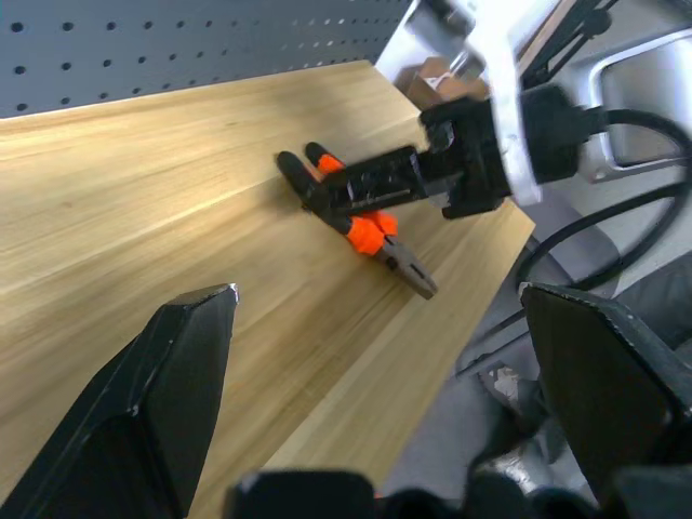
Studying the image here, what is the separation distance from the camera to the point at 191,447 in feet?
0.25

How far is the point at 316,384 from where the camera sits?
0.24 m

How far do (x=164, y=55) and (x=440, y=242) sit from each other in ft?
0.85

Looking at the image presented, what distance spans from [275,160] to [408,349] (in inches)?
6.88

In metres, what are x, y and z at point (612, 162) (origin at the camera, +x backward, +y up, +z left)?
(-0.190, 0.044, -0.120)

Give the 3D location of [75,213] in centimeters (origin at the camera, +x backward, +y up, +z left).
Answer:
(-22.7, 2.6, 14.6)

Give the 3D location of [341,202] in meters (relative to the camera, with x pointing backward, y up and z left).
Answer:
(-0.284, 0.039, 0.003)

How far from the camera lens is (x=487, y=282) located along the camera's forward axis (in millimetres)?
382

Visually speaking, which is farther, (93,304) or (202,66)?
(202,66)

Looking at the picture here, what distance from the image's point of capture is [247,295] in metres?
0.25

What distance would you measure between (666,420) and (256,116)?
1.136 feet

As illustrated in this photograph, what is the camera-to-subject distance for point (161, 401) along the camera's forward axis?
0.213 feet

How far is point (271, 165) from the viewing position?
327 mm

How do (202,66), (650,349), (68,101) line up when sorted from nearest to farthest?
(650,349) < (68,101) < (202,66)

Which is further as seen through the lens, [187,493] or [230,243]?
[230,243]

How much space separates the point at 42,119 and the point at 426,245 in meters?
0.28

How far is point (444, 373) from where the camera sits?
0.29 m

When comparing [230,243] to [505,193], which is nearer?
[505,193]

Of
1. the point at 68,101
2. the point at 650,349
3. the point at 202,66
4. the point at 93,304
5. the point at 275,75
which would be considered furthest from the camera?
the point at 275,75

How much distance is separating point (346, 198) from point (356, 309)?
75 millimetres

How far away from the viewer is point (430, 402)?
276mm

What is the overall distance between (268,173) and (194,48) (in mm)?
103

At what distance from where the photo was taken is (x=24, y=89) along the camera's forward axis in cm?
23.6
